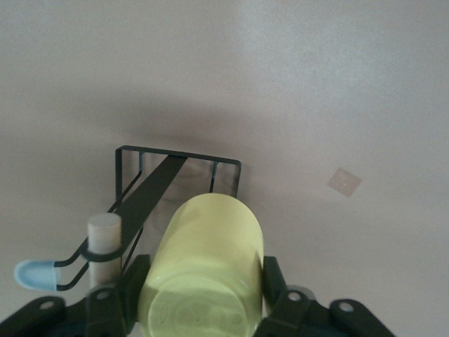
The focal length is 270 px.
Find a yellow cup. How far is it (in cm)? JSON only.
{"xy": [201, 291], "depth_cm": 11.2}
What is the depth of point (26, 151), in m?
0.296
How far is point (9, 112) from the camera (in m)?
0.284
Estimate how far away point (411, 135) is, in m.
0.267
